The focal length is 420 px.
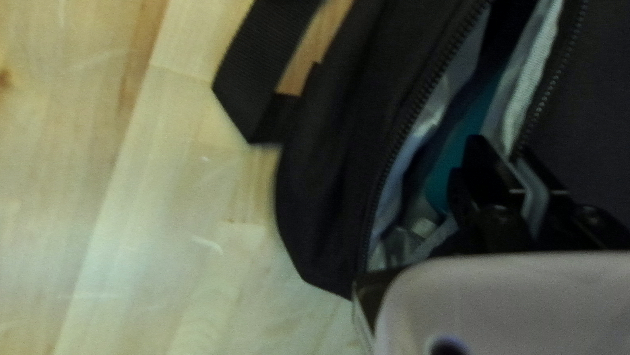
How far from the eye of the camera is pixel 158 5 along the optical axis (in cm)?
16.2

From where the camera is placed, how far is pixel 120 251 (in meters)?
0.201

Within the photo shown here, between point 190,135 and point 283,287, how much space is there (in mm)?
121

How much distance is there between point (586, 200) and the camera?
246 millimetres

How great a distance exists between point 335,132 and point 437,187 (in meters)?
0.051

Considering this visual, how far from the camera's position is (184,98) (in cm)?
18.3

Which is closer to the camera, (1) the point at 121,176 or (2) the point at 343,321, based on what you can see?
(1) the point at 121,176

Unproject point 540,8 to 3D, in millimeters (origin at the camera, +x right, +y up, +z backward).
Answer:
(74, 55, -132)

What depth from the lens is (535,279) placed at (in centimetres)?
8.3

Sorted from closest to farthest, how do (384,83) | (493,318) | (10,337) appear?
(493,318) < (384,83) < (10,337)

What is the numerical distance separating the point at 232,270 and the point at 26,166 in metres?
0.114

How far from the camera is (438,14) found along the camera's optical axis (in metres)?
0.133

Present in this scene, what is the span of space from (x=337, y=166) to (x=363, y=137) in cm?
3.5

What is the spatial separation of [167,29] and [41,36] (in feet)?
0.140

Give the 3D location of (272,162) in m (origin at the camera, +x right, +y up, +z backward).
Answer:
(-0.022, 0.008, -0.221)

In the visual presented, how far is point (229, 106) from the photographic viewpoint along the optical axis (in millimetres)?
189

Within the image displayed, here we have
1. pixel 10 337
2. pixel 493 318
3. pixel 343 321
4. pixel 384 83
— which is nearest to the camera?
pixel 493 318

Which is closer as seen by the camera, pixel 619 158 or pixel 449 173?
pixel 449 173

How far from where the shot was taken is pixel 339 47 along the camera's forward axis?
7.26 inches

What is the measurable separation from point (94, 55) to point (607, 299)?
175mm

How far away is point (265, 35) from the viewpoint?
0.580ft

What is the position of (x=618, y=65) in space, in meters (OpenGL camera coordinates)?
(0.165, 0.061, -0.220)

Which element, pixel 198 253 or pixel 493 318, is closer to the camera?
pixel 493 318
